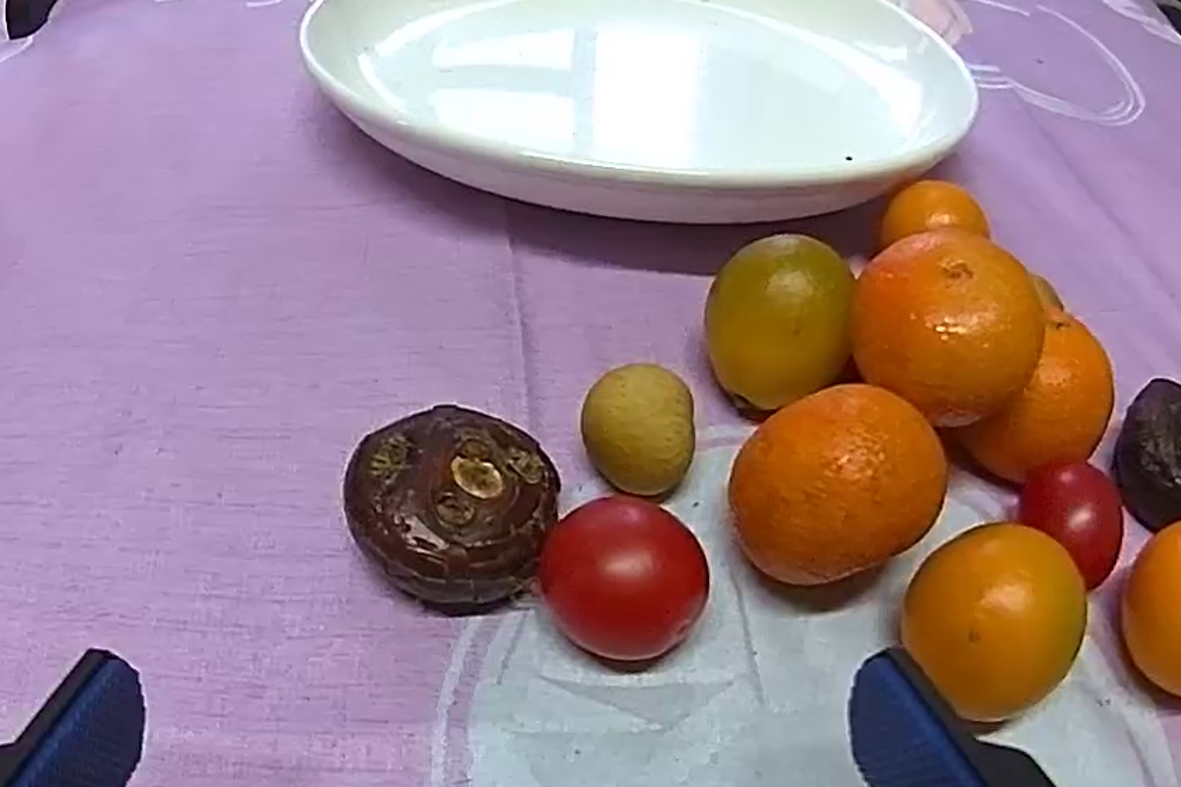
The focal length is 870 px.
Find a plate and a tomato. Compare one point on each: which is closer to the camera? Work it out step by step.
Plate: at (612, 75), depth ≈ 32.2 cm
Tomato: at (619, 569), depth ≈ 15.1 cm
Comparison: 15.1 < 32.2
Closer to the camera: tomato
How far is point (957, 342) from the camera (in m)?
0.154
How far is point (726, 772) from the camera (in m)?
0.145
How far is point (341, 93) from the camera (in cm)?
24.7
